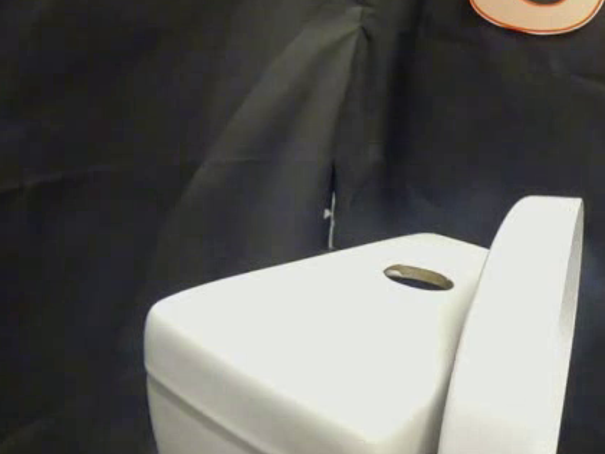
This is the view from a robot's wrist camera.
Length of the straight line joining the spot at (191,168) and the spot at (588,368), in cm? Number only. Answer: 106.5
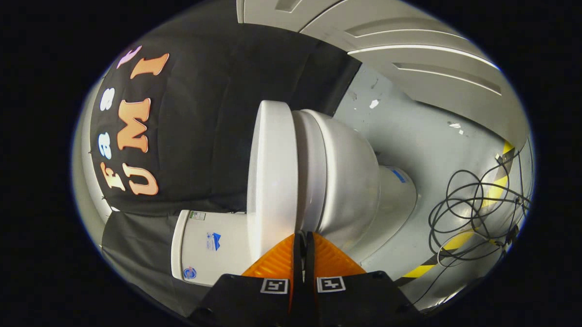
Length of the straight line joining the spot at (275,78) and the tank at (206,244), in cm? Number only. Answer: 112.6
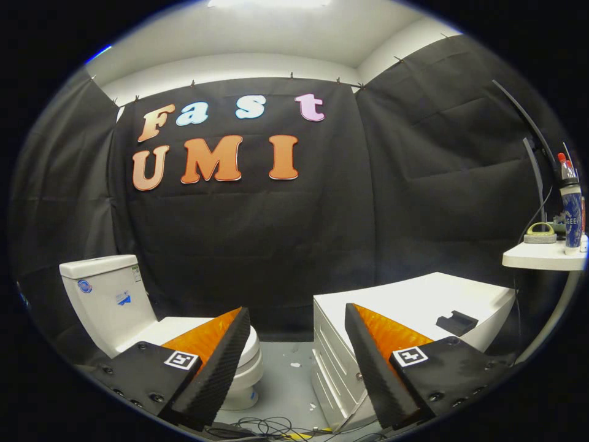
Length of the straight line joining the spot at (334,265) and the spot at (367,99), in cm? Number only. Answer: 152.3
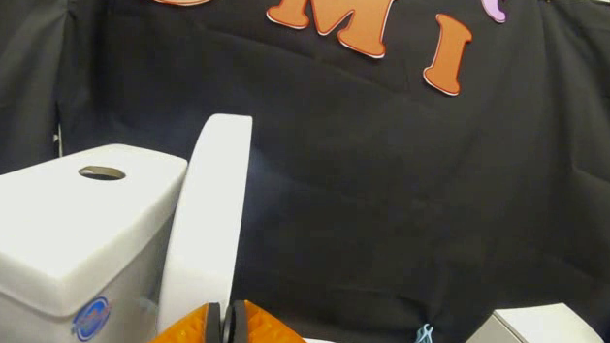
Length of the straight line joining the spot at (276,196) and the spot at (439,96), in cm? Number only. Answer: 77.3
